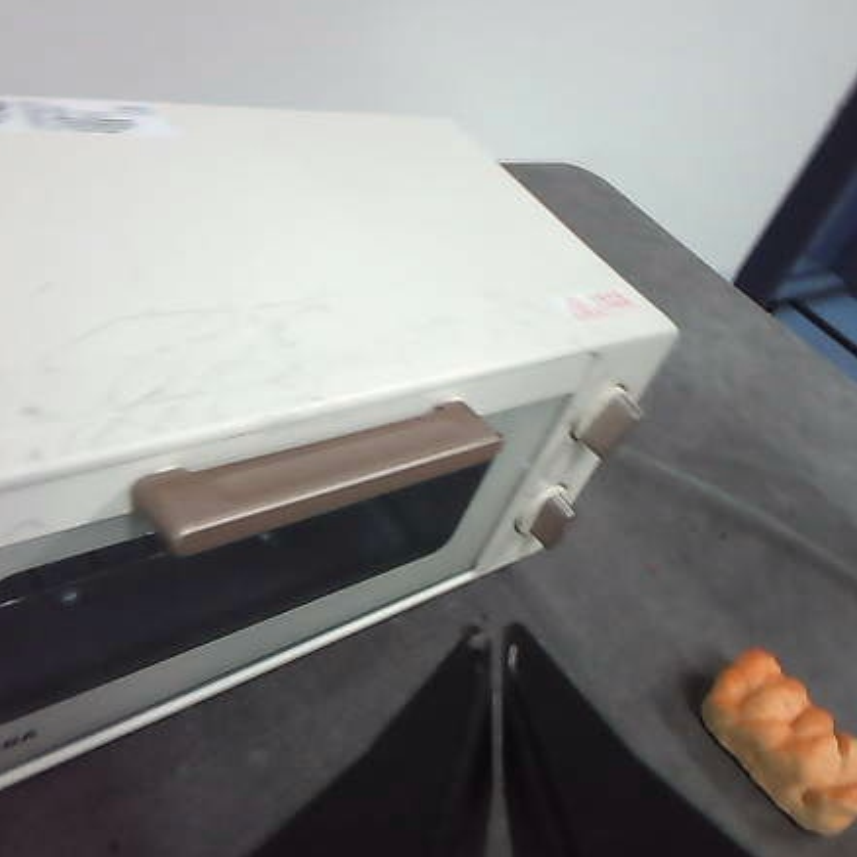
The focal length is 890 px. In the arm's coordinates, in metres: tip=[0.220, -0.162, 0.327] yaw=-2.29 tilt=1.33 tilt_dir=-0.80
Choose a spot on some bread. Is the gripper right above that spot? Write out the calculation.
Bread: pixel (789, 740)
Going straight down, the gripper lands: below the picture
Error right in the picture: about 0.257 m
Error up in the picture: about 0.227 m
Picture right, in the arm's axes = (cos(yaw), sin(yaw)) = (cos(-2.29), sin(-2.29)) = (-0.659, -0.752)
Picture up, in the arm's axes = (-sin(yaw), cos(yaw)) = (0.752, -0.659)
Move = error right * picture right + error up * picture up = 0.257 * (-0.659, -0.752) + 0.227 * (0.752, -0.659) = (0.001, -0.343) m
Target = tip + move = (0.220, -0.162) + (0.001, -0.343) = (0.221, -0.505) m
Distance to move = sqrt(0.001^2 + (-0.343)^2) = 0.343 m
Lined up (within 0.02 m)? 0.343 >= 0.02, so no
